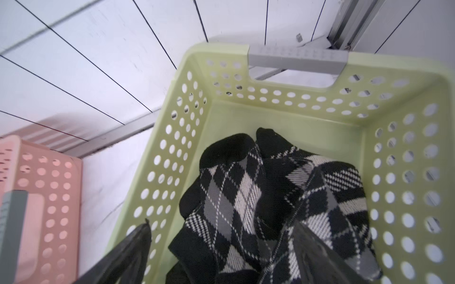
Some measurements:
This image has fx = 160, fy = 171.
If the image is split into two equal columns numbered 0 and 1 from the left, which holds the green basket at pixel column 376, row 121, column 1 or column 0?
(A) column 0 (B) column 1
(B)
If the left and right halves of the photo were swapped, would the part of the green basket at pixel column 376, row 121 end up in the left half?
(A) no (B) yes
(B)
